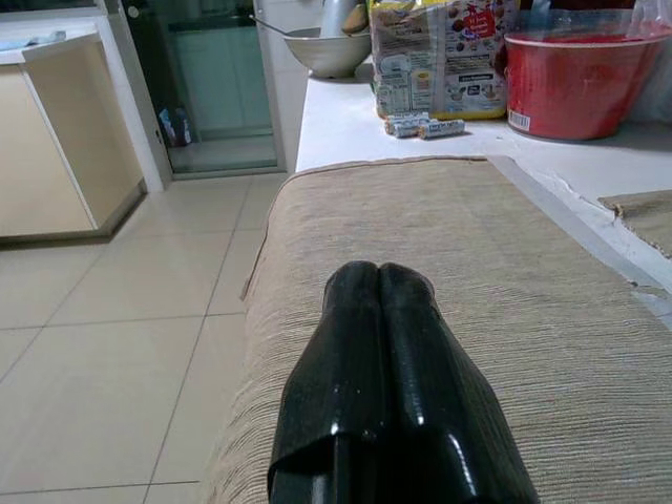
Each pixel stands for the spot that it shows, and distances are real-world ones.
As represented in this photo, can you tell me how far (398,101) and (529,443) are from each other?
1.322 feet

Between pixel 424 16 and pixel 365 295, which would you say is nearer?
pixel 365 295

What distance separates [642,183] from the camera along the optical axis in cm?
31.9

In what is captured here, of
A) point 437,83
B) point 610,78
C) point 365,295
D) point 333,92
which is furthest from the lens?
point 333,92

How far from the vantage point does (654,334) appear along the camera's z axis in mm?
187

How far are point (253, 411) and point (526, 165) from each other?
0.31 m

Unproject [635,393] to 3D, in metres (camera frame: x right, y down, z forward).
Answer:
(0.114, 0.054, 0.162)

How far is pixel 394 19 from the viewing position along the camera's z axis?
0.43 meters

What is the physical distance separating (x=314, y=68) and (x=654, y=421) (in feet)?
2.18

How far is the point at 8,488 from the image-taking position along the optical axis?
909mm

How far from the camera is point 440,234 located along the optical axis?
269 mm

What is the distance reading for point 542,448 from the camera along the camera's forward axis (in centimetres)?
14.6

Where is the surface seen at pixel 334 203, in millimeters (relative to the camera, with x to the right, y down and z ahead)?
(-5, -37, 315)

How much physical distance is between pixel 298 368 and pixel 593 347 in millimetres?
164

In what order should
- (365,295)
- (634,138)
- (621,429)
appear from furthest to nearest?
(634,138), (621,429), (365,295)

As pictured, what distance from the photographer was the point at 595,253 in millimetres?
243

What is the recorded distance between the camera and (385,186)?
0.33 meters

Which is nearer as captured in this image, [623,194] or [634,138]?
[623,194]

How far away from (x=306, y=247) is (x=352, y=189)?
8.7 cm

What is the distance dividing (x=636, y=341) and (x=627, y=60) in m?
0.28

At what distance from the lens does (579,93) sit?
370mm

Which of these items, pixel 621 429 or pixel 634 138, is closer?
pixel 621 429

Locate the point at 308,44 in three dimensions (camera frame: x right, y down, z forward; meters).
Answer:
(-0.051, -0.323, 0.652)
